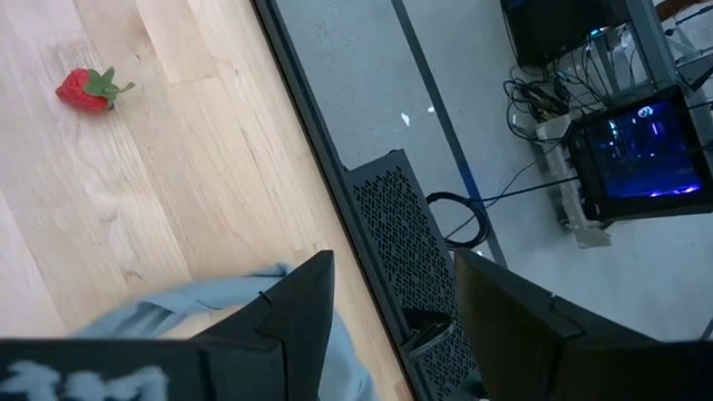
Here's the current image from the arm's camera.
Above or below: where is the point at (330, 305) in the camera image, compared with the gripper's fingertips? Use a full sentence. In the camera image, the point at (330, 305) is below the gripper's fingertips.
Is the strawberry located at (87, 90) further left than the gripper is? yes
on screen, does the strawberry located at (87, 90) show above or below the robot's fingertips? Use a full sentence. In the photo, the strawberry located at (87, 90) is above the robot's fingertips.
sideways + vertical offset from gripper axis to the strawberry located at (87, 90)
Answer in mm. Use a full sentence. To line the gripper up with the strawberry located at (87, 90) in its own frame, it should move 223 mm left and 40 mm up.
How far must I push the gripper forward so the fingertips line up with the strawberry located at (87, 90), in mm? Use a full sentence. The approach depth from the fingertips to the strawberry located at (87, 90) is about 199 mm.
